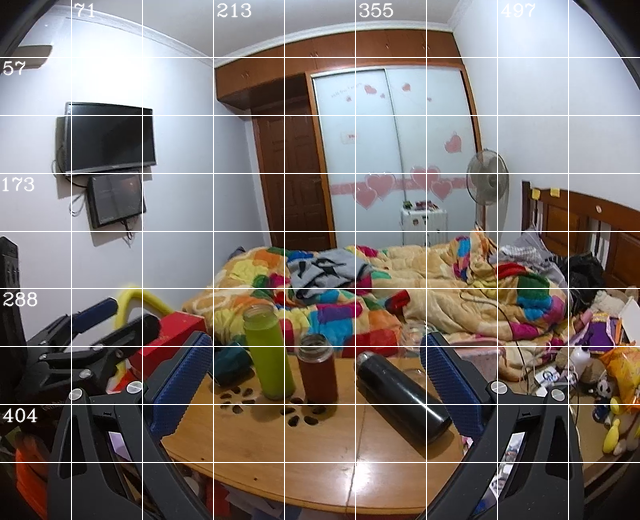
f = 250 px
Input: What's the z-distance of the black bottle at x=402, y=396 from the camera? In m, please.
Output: The distance between the lens and the black bottle at x=402, y=396 is 0.323 metres.
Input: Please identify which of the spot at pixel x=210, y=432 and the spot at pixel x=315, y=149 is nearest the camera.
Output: Of the spot at pixel x=210, y=432 and the spot at pixel x=315, y=149, the camera is closer to the spot at pixel x=210, y=432.
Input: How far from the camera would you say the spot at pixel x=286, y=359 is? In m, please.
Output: Seen from the camera, the spot at pixel x=286, y=359 lies at a depth of 0.410 metres.
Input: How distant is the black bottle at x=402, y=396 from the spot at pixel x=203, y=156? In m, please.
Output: The 3D distance between the spot at pixel x=203, y=156 and the black bottle at x=402, y=396 comes to 2.371 metres.
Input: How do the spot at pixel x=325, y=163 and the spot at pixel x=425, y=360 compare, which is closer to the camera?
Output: From the camera's viewpoint, the closer of the spot at pixel x=325, y=163 and the spot at pixel x=425, y=360 is the spot at pixel x=425, y=360.
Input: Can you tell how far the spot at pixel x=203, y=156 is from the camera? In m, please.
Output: The spot at pixel x=203, y=156 has a depth from the camera of 1.989 metres.
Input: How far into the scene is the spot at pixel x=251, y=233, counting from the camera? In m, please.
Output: In this image, the depth of the spot at pixel x=251, y=233 is roughly 2.889 metres.
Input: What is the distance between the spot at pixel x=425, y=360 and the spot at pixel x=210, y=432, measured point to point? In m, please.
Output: A straight line from the spot at pixel x=425, y=360 to the spot at pixel x=210, y=432 would be 0.411 metres long.
